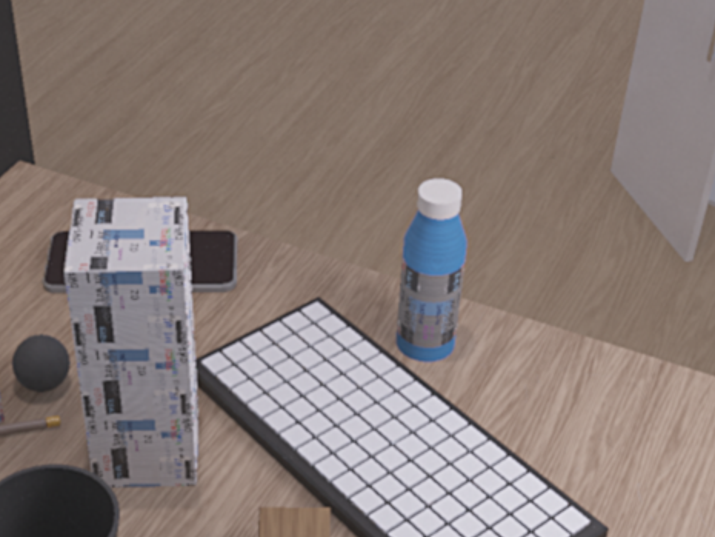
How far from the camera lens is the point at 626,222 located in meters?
2.482

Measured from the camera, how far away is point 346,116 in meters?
2.734

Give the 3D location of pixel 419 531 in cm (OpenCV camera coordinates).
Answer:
(4.0, 17.2, 86.4)

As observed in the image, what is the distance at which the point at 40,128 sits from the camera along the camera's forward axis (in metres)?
2.662

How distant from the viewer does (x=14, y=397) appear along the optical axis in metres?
0.964

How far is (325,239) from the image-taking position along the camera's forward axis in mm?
2409

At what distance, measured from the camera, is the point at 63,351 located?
0.957m

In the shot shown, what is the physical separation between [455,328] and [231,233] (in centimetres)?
22.3

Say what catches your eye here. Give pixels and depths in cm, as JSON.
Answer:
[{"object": "bottle", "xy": [431, 274], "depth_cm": 96.0}, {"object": "ball", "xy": [40, 363], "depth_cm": 94.3}]

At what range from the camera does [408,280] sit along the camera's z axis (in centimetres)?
97.5

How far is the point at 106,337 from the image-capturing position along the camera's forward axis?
0.813m

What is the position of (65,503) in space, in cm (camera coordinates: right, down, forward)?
(-18.3, 14.8, 81.7)
